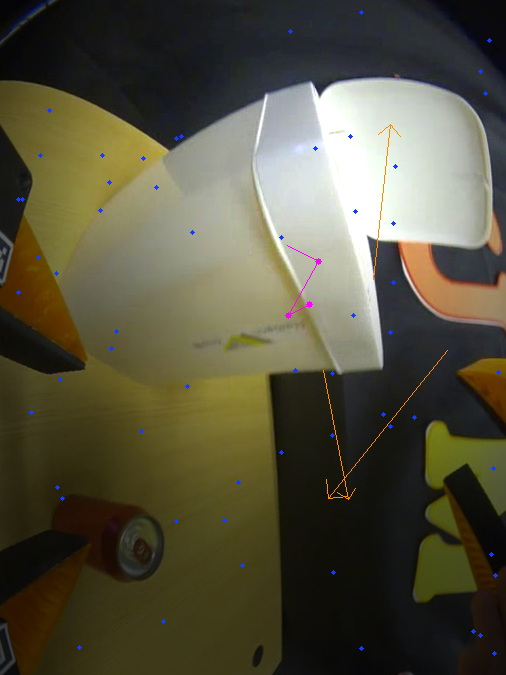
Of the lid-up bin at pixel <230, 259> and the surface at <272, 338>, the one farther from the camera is the surface at <272, 338>.
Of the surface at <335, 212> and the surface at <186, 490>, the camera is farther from the surface at <186, 490>.
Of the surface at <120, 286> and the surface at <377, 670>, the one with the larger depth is the surface at <377, 670>.
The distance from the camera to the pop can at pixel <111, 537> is 7 inches.
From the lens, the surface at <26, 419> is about 8 inches away.
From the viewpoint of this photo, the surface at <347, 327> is 8 inches away.
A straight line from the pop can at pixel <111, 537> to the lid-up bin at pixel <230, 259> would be 7 inches long.
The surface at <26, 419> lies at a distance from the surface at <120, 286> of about 6 inches.
